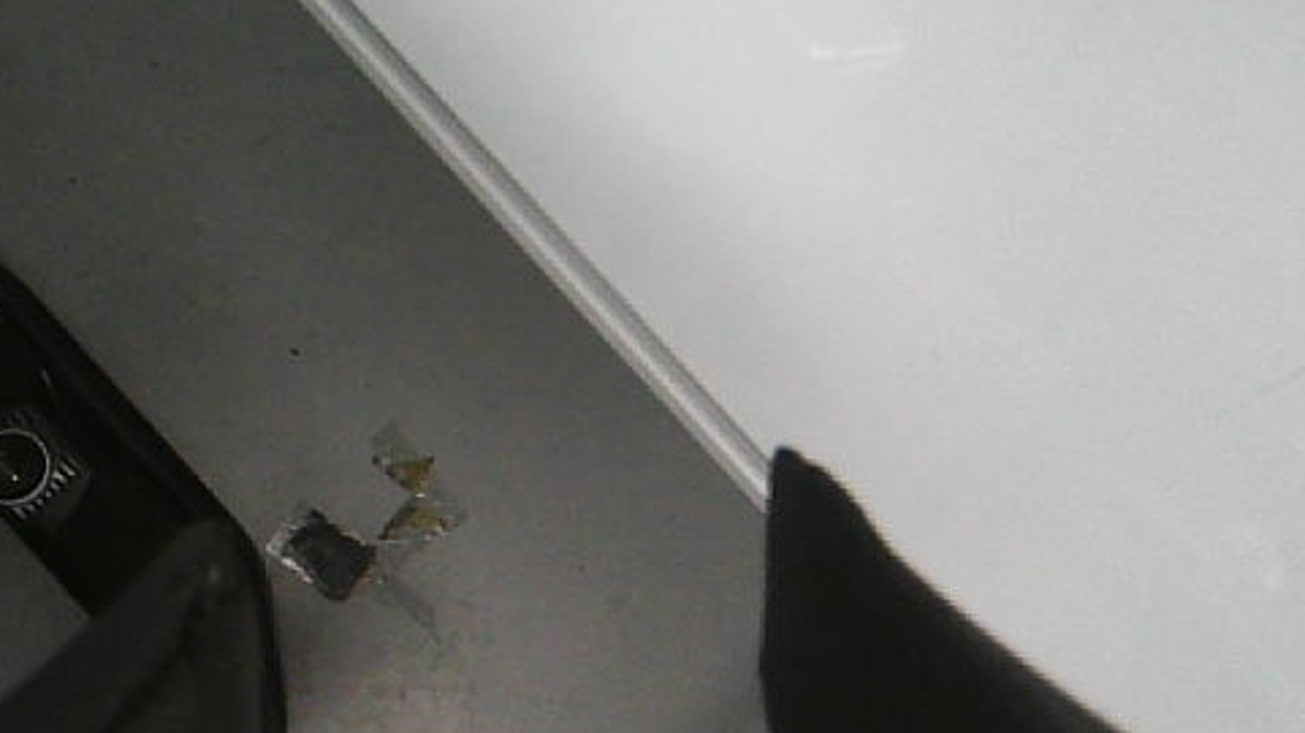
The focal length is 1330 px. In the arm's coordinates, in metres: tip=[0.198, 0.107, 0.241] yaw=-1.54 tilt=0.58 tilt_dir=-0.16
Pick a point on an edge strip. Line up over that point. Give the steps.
Edge strip: pixel (449, 142)
Where the gripper would land: (374, 540)
Error right in the picture ≈ 0.016 m
Error up in the picture ≈ 0.134 m
Picture right, in the arm's axes = (cos(yaw), sin(yaw)) = (cos(-1.54), sin(-1.54)) = (0.031, -1.000)
Picture up, in the arm's axes = (-sin(yaw), cos(yaw)) = (1.000, 0.031)
Move = error right × picture right + error up × picture up = 0.016 × (0.031, -1.000) + 0.134 × (1.000, 0.031) = (0.134, -0.012) m
Target = tip + move = (0.198, 0.107) + (0.134, -0.012) = (0.332, 0.095) m
Distance to move = √(0.134² + (-0.012)²) = 0.135 m
Lined up before the move (within 0.02 m)? 0.135 ≥ 0.02, so no
